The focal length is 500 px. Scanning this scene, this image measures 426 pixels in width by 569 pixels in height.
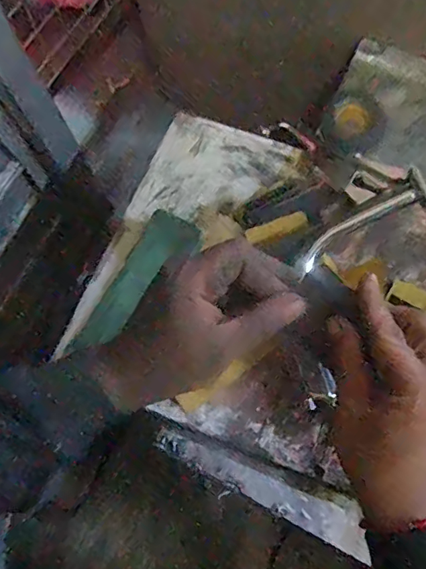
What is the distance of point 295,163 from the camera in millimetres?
612

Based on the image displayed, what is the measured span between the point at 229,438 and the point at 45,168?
516mm

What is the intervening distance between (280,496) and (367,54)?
56.4cm

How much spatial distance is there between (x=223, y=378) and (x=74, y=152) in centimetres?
49.2

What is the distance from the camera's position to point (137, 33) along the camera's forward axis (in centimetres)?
107.1

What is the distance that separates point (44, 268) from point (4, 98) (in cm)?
29.5

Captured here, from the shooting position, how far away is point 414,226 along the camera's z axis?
56.6 cm

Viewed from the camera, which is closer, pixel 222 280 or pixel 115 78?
pixel 222 280

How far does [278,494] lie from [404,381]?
0.26 meters

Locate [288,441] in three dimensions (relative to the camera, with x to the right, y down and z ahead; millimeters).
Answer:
(78, 163, 493)

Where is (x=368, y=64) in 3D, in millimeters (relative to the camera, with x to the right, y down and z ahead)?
(207, -286, 662)

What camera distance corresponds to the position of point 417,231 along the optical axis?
0.56 meters

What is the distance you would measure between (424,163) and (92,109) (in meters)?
0.72

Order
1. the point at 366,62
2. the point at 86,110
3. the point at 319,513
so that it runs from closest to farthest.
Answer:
the point at 319,513
the point at 366,62
the point at 86,110

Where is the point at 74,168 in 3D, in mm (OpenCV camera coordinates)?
(-219, -183, 843)

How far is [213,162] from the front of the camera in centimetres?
61.7

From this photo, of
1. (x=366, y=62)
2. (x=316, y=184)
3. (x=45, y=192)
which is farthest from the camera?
(x=45, y=192)

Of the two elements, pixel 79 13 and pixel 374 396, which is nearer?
pixel 374 396

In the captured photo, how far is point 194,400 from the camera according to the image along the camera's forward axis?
20.08 inches

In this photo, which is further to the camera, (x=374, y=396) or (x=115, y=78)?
(x=115, y=78)

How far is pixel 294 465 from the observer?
0.49 m

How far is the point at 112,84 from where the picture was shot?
1.08 m

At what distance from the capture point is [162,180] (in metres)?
0.61
